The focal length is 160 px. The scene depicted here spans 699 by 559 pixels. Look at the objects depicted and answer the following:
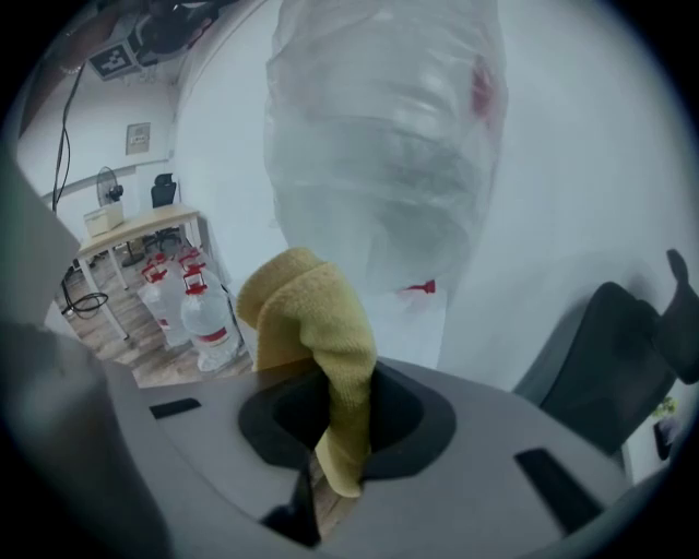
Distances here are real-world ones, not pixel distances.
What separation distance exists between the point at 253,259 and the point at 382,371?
81.2 centimetres

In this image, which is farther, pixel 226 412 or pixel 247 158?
pixel 247 158

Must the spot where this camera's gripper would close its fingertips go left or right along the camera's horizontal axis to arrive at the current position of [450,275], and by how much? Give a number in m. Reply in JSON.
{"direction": "right", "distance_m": 0.208}

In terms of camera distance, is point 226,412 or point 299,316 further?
point 299,316

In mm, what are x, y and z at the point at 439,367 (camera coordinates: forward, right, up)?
(407, 251, -259)

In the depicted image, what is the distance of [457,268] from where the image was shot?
0.297m

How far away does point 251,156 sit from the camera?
0.502m

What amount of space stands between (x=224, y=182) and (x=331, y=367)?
1.036m

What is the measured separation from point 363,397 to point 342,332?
4.3 centimetres

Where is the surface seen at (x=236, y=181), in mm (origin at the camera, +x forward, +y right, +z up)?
(609, -527, 435)

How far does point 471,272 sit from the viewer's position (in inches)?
11.29

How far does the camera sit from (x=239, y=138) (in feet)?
1.668

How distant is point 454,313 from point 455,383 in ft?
1.084

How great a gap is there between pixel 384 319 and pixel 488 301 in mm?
259

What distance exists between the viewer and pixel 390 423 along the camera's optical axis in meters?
0.070

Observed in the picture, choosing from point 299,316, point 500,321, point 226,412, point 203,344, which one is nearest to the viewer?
point 226,412

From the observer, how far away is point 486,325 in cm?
30.3

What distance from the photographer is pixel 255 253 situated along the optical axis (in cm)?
69.5

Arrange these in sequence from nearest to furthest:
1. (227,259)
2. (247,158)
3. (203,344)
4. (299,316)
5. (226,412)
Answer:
(226,412)
(299,316)
(247,158)
(203,344)
(227,259)

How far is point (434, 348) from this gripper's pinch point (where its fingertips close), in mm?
129

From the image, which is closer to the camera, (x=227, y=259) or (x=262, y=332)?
(x=262, y=332)

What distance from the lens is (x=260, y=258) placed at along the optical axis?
2.226 feet

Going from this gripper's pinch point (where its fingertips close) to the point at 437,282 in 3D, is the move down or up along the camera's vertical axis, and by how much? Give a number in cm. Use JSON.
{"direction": "up", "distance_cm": 4.1}

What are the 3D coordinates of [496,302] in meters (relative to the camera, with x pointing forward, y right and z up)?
(0.278, 0.300, -0.055)

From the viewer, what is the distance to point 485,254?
0.857 feet

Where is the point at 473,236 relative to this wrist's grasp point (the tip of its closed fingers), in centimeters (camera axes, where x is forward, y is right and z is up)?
(15.4, 23.0, 12.7)

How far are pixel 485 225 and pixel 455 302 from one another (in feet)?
0.557
